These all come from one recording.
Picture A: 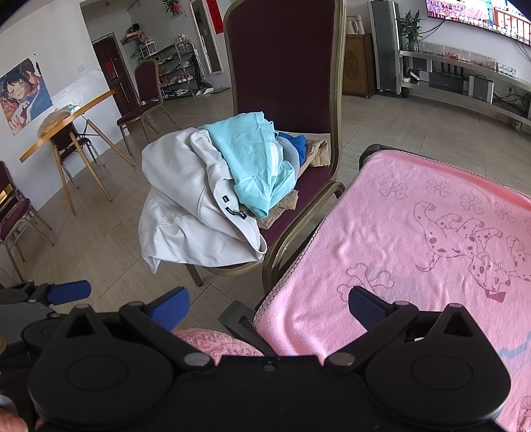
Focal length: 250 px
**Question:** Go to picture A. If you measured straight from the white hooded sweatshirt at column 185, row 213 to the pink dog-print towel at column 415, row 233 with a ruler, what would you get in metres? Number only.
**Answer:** 0.440

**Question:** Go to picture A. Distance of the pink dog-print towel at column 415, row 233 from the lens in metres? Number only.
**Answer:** 0.442

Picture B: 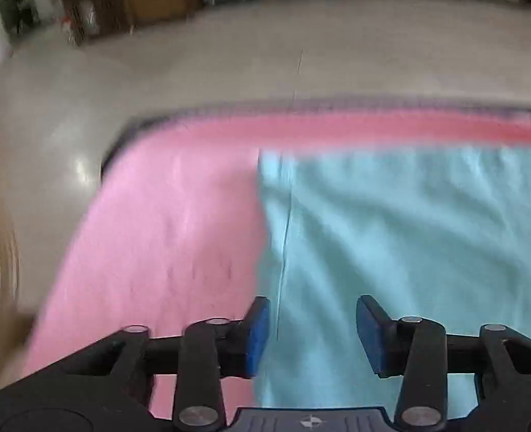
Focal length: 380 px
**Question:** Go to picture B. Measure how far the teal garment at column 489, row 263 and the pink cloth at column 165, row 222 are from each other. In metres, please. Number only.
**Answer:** 0.196

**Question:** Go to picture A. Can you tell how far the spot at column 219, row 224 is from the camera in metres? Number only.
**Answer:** 0.414

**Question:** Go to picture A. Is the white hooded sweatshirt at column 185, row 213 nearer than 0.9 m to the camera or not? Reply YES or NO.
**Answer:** YES

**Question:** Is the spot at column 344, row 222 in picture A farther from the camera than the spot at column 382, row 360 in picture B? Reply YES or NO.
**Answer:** YES

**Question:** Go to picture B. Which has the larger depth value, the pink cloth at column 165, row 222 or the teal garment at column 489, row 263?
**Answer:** pink cloth

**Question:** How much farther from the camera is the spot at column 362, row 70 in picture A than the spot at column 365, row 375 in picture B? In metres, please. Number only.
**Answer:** 1.526

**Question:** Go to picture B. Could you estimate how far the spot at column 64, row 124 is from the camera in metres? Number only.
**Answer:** 1.240

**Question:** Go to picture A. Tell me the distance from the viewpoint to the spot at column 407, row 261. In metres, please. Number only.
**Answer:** 0.413

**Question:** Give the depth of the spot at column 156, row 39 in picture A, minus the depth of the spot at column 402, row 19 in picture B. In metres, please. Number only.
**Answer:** 1.580

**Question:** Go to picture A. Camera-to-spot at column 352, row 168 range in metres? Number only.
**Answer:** 1.220

